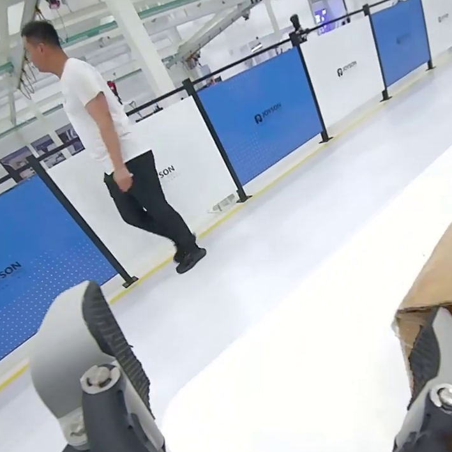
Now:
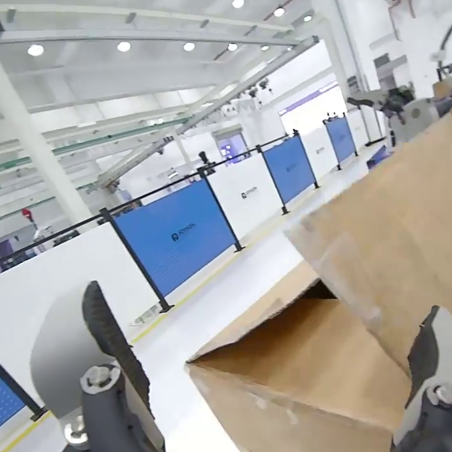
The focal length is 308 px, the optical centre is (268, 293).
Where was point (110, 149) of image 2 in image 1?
[191, 13]
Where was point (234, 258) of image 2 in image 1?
[319, 150]
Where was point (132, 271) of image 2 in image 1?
[212, 155]
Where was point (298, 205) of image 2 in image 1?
[402, 90]
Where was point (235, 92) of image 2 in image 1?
out of view
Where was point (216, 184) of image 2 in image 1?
[308, 55]
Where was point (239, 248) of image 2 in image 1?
[326, 139]
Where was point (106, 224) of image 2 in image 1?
[189, 98]
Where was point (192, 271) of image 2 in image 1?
[272, 161]
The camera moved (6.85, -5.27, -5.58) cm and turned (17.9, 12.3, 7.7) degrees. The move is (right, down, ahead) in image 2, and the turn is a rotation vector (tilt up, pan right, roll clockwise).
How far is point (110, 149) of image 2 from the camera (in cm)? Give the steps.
Same point in image 1: (191, 13)
Lens distortion: too large to triangulate
Estimated depth ≈ 785.5 cm
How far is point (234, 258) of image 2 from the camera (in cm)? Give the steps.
Same point in image 1: (319, 150)
Lens distortion: small
Without the rotation = (319, 150) rotated by (-17.9, -12.3, -7.7) degrees = (239, 255)
Disparity in x = 239 - 234 = 5 px, too small to triangulate
Estimated depth ≈ 382.9 cm
